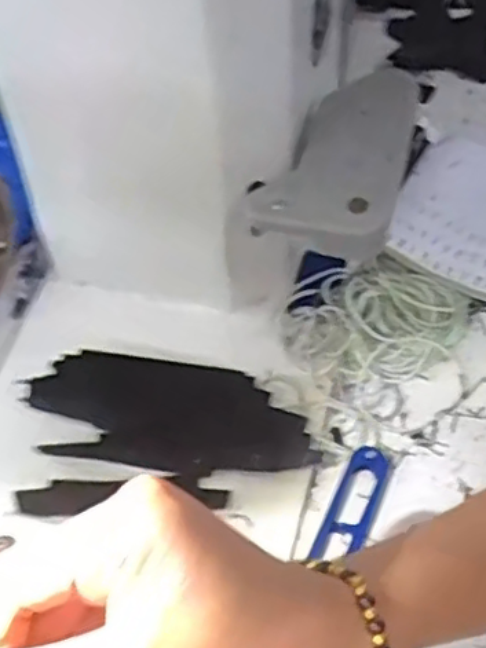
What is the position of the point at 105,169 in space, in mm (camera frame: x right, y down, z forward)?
(-65, -74, 405)

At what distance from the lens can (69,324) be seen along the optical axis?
46.5 cm

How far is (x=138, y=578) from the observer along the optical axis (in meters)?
0.204

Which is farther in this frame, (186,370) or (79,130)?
(186,370)

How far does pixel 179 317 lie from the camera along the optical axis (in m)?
0.460

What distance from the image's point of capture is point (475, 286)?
44.8cm

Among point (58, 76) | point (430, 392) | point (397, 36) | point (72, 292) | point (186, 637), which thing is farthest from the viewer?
point (397, 36)

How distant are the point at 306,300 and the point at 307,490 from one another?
0.118 m

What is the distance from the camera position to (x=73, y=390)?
1.400 feet

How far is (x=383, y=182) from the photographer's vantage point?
38.7 centimetres

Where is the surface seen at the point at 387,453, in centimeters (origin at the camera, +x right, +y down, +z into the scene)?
(7.5, 6.7, 40.4)

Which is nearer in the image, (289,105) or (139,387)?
(289,105)

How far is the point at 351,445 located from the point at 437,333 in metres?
0.081

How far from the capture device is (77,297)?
18.62 inches

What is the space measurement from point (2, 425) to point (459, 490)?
239 millimetres

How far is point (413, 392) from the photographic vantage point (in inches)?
16.61

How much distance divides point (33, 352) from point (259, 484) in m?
0.150

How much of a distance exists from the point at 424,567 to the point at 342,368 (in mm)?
190

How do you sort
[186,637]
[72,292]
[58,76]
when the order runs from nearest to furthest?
[186,637] < [58,76] < [72,292]

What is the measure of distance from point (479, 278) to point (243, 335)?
0.457 feet

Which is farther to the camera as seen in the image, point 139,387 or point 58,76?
point 139,387

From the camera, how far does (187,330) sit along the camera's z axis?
453mm

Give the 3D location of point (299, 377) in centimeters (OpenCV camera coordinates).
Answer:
(3.1, 3.0, 43.4)
